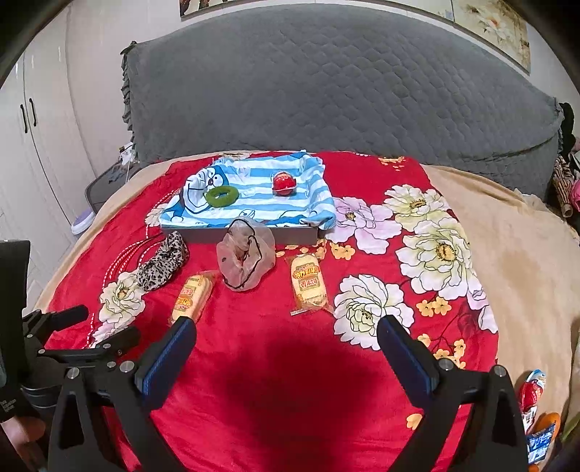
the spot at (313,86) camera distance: 56.3 centimetres
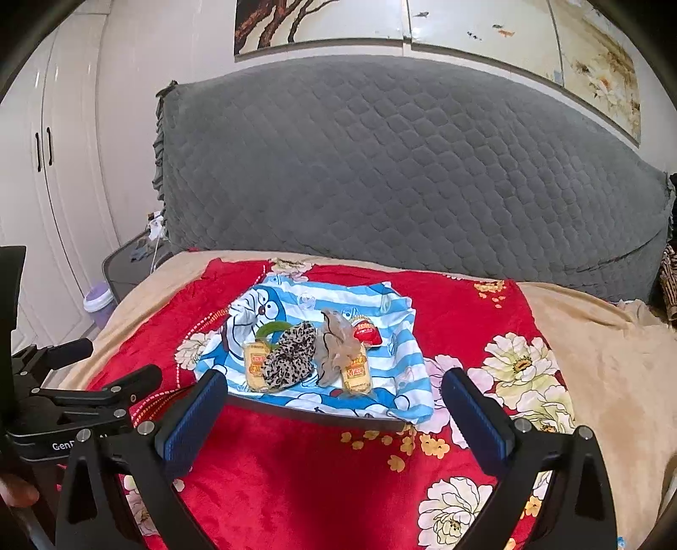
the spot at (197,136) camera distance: 59.8 centimetres
